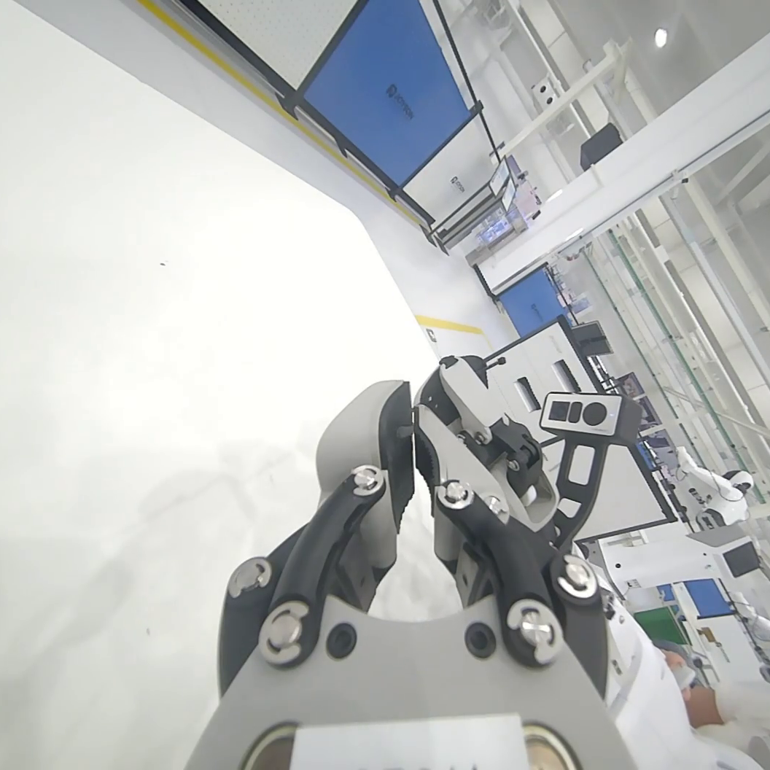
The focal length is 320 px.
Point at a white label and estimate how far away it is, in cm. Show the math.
Location: (460, 741)
Edge pixels: (294, 742), (523, 742)
Span in the image = 523 − 294 = 229 px
Real span ≈ 3.3 cm
Distance = focal length × real span ÷ span in the image = 320 × 3.3 ÷ 229 = 4.6 cm
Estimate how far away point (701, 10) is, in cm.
241.9
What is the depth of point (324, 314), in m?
0.385
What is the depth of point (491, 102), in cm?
338.9
